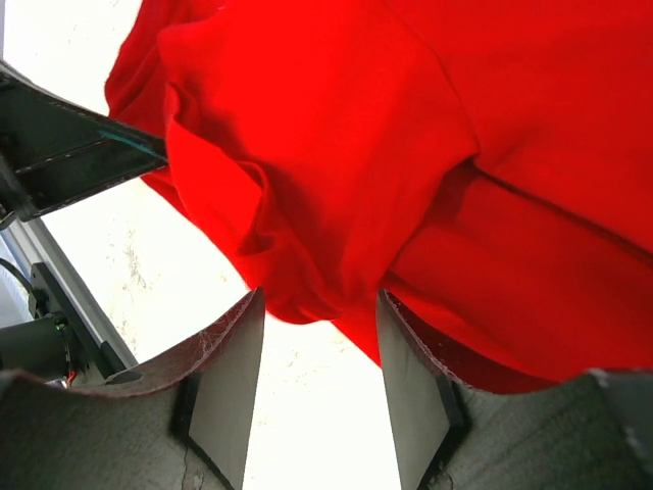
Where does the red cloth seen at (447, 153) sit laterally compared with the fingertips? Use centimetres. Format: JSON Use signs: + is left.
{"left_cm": -4.7}
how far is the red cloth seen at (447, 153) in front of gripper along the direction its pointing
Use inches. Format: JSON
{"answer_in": 1.5}
